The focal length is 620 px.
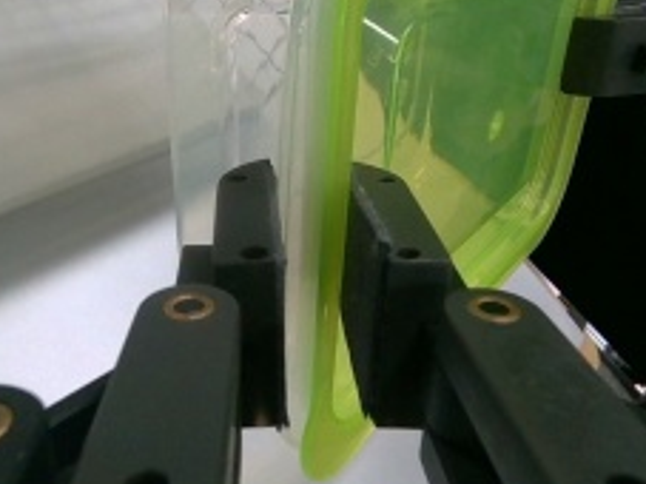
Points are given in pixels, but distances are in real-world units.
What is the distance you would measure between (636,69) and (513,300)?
181mm

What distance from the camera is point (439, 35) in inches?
7.14

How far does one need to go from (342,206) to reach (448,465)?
4.2 centimetres

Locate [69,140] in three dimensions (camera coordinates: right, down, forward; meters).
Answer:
(-0.143, -0.057, 0.334)

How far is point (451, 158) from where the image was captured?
20.8 cm

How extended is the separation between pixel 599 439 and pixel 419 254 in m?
0.03

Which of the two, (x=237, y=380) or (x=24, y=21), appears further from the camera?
(x=24, y=21)

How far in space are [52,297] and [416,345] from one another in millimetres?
254

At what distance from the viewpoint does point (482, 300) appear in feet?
0.26

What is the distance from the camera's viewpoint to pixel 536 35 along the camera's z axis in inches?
8.21

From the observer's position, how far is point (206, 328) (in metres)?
0.07

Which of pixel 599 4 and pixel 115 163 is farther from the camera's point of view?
pixel 115 163

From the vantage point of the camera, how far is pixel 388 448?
36.7cm

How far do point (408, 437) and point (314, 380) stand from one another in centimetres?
29.1

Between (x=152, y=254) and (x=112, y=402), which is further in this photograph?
(x=152, y=254)

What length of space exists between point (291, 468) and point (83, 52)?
0.28 m

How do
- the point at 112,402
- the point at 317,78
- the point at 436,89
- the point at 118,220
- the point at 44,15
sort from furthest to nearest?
the point at 44,15 > the point at 118,220 > the point at 436,89 > the point at 317,78 > the point at 112,402

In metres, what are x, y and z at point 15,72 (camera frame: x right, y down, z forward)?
(-0.179, -0.099, 0.341)

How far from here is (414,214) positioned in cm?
9.6

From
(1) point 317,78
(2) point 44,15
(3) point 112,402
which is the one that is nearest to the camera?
(3) point 112,402

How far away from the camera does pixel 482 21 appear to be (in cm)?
18.8

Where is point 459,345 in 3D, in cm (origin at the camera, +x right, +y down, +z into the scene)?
(1.5, 1.2, 7.2)

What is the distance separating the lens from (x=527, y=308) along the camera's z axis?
0.261ft
